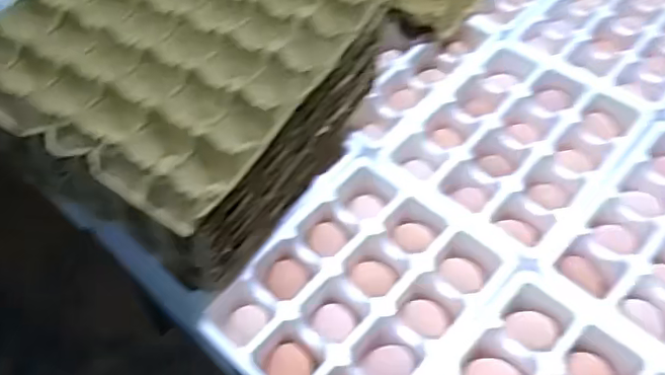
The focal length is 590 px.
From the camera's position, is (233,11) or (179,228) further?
(233,11)

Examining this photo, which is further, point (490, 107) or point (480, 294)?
point (490, 107)

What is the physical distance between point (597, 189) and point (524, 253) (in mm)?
115

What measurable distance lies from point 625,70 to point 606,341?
1.136 feet

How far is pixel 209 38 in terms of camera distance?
1.695ft

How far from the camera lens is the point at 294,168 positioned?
538 mm

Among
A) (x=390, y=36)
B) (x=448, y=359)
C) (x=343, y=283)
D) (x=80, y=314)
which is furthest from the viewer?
(x=80, y=314)

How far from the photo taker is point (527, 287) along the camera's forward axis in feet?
1.75

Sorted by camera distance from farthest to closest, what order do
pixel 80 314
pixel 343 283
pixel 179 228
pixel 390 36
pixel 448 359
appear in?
1. pixel 80 314
2. pixel 390 36
3. pixel 343 283
4. pixel 448 359
5. pixel 179 228

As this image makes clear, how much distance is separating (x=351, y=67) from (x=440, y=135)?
17.7cm

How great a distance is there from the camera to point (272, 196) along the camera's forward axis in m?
0.52

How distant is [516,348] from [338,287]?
0.520ft

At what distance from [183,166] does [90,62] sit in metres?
0.15

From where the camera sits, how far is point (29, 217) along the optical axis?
149.6 cm

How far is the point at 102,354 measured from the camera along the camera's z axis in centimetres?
132.8

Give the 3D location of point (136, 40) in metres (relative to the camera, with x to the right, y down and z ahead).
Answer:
(-0.176, -0.132, 0.515)

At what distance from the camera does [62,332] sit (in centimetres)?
133.4

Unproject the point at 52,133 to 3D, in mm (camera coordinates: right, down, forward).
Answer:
(-234, -45, 473)

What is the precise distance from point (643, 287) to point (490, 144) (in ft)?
0.65

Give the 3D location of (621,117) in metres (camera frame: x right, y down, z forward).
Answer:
(0.310, -0.076, 0.670)

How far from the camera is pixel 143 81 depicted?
49.3 cm

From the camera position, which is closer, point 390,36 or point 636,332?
point 636,332

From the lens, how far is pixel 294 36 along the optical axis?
1.713 ft
